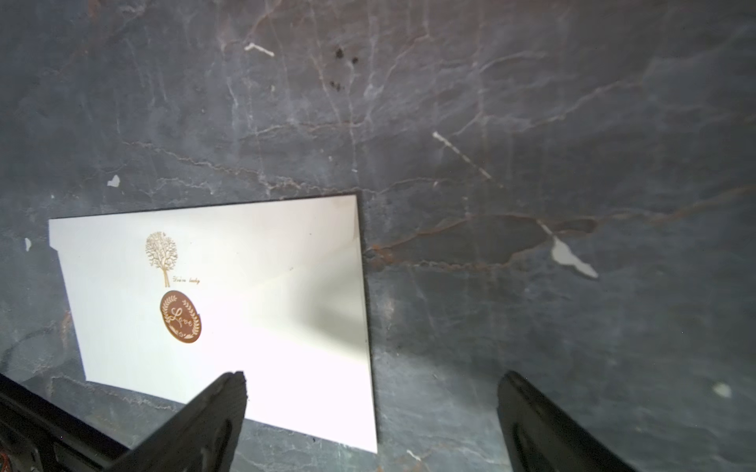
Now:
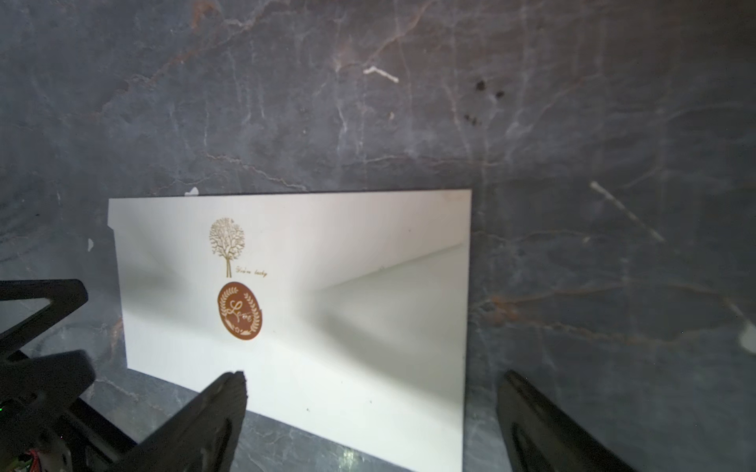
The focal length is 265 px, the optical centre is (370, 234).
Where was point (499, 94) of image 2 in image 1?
[354, 60]
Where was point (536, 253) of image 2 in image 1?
[400, 200]
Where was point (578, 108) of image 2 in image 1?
[415, 67]
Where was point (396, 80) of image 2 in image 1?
[272, 54]
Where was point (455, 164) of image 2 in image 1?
[328, 128]
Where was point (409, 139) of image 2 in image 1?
[289, 108]
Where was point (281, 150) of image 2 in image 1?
[185, 130]
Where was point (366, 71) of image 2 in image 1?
[247, 48]
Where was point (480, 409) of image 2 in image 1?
[375, 346]
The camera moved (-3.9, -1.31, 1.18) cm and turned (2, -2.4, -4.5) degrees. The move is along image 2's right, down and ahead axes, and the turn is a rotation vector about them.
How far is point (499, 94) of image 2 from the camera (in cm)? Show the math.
Match in image 1: (354, 60)
Lens distortion: small, but non-square pixels can throw off triangulation
Estimated depth ≈ 8.6 cm
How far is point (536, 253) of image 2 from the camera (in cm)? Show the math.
Match in image 1: (400, 200)
Lens distortion: small
Without the rotation = (400, 200) rotated by (-2, 2.4, 4.5) degrees = (413, 212)
Parallax in x = 413 - 536 = -123 px
Pixels from centre = 413 - 370 = 43 px
Depth = (focal length · move right - pixels from centre · move ahead) / parallax = (265 · (-3.9) - 43 · 1.18) / (-123) = (-1033.5 - 50.74) / (-123) = -1084.24 / (-123) = 8.8 cm
